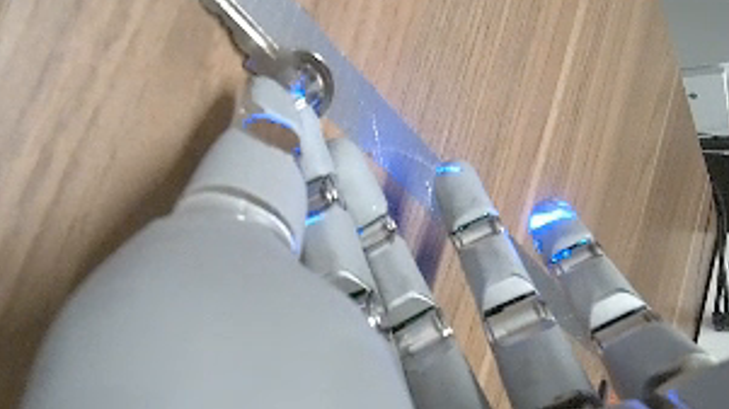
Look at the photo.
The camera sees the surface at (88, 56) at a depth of 4.8 in.
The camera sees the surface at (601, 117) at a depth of 13.3 in.
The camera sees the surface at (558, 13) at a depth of 11.2 in.
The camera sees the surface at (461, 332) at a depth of 9.1 in.
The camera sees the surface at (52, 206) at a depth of 4.5 in.
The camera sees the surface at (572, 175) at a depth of 12.2 in.
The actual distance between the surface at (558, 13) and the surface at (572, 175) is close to 3.1 in.
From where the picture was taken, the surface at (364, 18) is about 7.2 in away.
